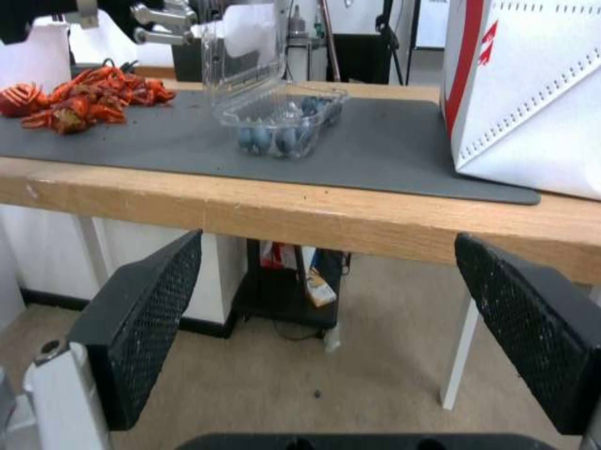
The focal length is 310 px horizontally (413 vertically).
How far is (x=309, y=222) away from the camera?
217 millimetres

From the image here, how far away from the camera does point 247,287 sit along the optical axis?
133.3 centimetres

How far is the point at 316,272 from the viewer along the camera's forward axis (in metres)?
1.367

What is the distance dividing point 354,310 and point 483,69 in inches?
47.14

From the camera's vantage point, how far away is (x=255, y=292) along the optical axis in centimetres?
130.7

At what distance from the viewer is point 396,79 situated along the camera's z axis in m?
2.402

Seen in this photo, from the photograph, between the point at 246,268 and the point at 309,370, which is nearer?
the point at 309,370

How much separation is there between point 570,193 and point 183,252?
0.282 meters

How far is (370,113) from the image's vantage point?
48.3 cm

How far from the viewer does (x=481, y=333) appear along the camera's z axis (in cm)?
128.8

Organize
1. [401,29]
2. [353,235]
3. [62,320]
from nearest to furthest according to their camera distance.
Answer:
[353,235]
[62,320]
[401,29]

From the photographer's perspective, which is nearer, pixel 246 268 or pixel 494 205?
pixel 494 205

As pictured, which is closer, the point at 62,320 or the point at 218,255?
the point at 218,255

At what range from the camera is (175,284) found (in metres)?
0.098

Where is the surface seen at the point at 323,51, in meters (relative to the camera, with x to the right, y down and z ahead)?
(0.163, -1.023, 2.364)

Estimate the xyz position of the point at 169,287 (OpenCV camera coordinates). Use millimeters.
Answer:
(-41, 14, 93)

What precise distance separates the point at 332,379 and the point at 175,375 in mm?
562

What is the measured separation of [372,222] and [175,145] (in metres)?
0.225

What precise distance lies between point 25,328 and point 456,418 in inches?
67.76

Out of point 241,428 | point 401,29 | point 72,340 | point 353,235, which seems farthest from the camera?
point 401,29

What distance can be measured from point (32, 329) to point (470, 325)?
66.82 inches

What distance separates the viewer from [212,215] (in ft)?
0.759

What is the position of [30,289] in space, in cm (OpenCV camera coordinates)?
(-126.3, 21.8, 140.8)
